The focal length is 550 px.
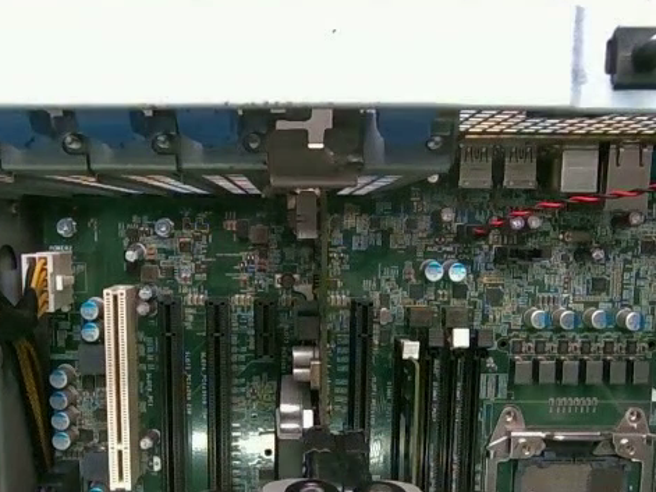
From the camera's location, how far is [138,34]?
0.267 feet

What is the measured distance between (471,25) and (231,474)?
0.211 metres

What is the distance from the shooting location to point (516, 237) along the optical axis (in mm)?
239

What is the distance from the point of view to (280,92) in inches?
3.28

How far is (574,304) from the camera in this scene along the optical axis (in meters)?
0.243

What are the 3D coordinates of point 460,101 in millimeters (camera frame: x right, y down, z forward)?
(20, -22, 85)

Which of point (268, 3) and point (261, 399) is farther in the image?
point (261, 399)

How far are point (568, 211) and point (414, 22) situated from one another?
18.1 centimetres

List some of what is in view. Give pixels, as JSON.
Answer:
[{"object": "gpu", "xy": [298, 374]}]

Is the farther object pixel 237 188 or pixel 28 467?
pixel 28 467

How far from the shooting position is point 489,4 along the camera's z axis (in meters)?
0.085

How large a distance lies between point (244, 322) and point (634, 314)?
0.166 meters

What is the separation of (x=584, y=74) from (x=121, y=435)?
21.1cm

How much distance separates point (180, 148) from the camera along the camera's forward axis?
0.405 feet

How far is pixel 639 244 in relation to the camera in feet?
0.799

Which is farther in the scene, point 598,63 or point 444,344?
point 444,344

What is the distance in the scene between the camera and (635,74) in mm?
88

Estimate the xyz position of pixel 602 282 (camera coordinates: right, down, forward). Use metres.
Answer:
(0.119, 0.016, 0.243)
